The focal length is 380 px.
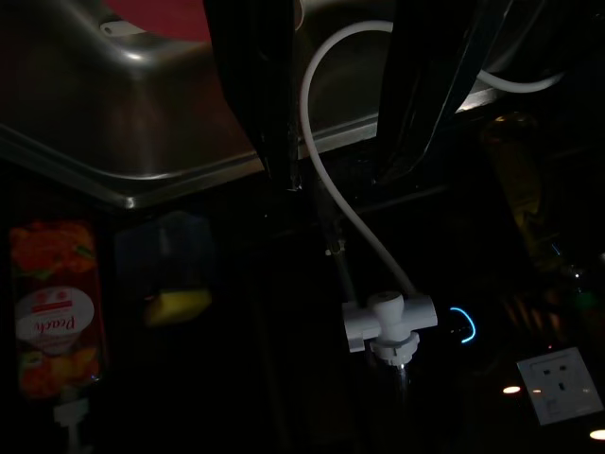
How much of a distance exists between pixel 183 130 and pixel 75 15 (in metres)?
0.168

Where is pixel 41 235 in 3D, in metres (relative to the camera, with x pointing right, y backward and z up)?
(-0.315, -0.449, 0.003)

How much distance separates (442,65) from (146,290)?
1.717 feet

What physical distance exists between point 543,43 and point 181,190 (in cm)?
45.7

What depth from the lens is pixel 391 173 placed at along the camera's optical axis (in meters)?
0.091

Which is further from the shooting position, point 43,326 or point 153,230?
point 153,230

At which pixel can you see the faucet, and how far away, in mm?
(388,326), 330 mm

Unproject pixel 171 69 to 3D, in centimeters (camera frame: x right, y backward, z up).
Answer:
(-18.1, -51.3, 23.1)

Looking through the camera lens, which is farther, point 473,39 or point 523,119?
point 523,119

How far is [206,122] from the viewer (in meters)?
0.507

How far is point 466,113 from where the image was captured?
48.5cm

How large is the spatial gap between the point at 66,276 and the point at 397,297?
15.24 inches

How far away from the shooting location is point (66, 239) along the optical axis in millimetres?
459

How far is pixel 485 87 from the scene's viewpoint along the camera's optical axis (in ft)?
1.463

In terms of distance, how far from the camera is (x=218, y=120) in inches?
19.89

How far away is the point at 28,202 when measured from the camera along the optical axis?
0.416 m

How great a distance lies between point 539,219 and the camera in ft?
1.592

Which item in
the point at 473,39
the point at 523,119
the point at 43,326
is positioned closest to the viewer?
the point at 473,39
